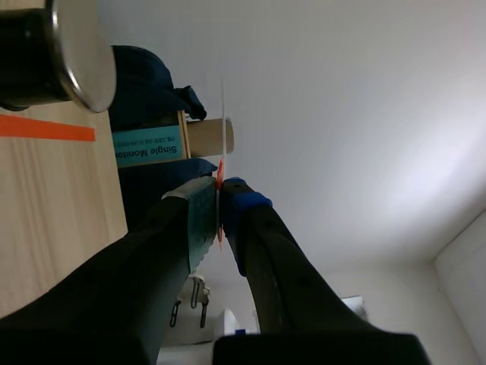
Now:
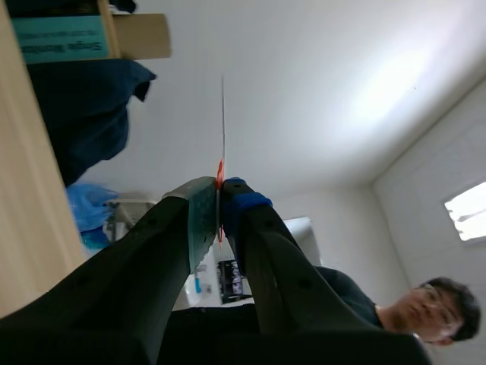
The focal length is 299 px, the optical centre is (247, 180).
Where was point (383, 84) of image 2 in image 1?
[434, 160]
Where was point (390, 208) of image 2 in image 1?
[457, 290]
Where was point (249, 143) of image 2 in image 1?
[297, 219]
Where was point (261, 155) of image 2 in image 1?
[309, 230]
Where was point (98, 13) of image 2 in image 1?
[177, 123]
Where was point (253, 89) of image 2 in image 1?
[301, 169]
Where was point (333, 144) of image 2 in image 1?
[385, 220]
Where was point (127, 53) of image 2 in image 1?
[196, 152]
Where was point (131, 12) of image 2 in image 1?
[202, 119]
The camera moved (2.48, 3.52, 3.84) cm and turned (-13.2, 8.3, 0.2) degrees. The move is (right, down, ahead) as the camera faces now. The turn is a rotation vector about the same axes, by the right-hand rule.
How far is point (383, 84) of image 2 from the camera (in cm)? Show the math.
Same point in image 1: (434, 160)
Lens distortion: small
With the camera's turn undone = (434, 160) rotated by (13.2, -8.3, -0.2) degrees = (384, 92)
Parallax in y = 92 - 84 = 8 px, too small to triangulate
Estimated depth ≈ 139.3 cm
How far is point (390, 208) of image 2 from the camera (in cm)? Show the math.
Same point in image 1: (457, 290)
Lens distortion: small
With the camera's turn undone = (457, 290) rotated by (13.2, -8.3, -0.2) degrees = (389, 210)
Parallax in y = 210 - 208 = 2 px, too small to triangulate
Estimated depth ≈ 242.3 cm
